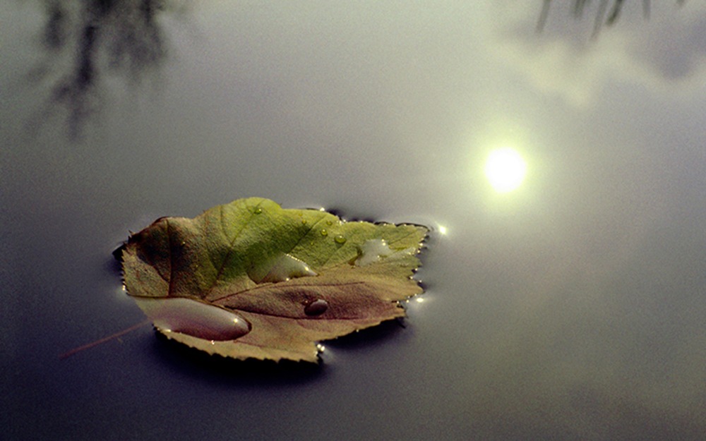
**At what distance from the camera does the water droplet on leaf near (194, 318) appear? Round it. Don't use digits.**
sixteen centimetres

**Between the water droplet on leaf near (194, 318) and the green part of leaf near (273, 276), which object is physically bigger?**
the green part of leaf

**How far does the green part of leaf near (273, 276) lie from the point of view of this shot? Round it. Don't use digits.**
seventeen centimetres

